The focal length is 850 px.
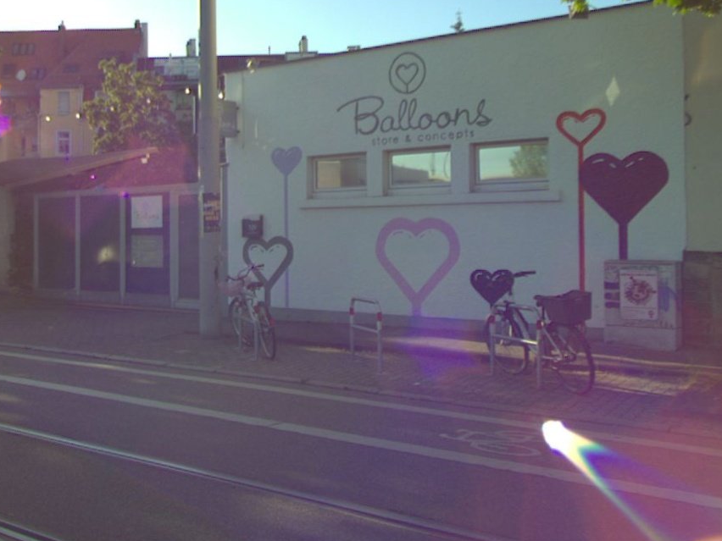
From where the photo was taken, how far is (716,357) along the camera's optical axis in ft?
35.3

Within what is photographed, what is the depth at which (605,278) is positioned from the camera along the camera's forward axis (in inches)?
459

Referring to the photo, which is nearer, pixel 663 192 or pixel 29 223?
pixel 663 192

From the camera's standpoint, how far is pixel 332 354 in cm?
1133

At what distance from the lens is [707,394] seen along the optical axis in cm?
862

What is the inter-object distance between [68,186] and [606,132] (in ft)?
39.3

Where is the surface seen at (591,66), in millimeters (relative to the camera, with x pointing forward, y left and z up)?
(11589, -2878, 2566)

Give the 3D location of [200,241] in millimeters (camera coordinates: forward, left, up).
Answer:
(15209, 2921, 501)

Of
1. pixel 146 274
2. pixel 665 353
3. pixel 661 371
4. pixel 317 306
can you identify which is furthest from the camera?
pixel 146 274

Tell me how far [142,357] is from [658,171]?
685 centimetres

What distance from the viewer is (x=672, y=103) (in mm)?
11166

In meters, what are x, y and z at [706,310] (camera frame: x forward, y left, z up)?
(11.08, -3.95, -0.43)

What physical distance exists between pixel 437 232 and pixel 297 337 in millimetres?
2508

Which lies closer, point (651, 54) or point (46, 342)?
point (651, 54)

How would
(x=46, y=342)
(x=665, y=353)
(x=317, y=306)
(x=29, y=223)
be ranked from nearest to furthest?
(x=665, y=353) → (x=46, y=342) → (x=317, y=306) → (x=29, y=223)

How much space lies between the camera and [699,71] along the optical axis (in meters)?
11.1

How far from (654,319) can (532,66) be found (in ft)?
11.6

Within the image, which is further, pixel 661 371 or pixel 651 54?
pixel 651 54

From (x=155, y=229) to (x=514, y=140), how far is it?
703 centimetres

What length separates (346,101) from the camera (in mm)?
13312

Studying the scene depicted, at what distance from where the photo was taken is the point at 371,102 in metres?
13.1

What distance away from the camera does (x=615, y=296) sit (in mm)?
11288

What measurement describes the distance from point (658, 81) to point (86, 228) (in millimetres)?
10822
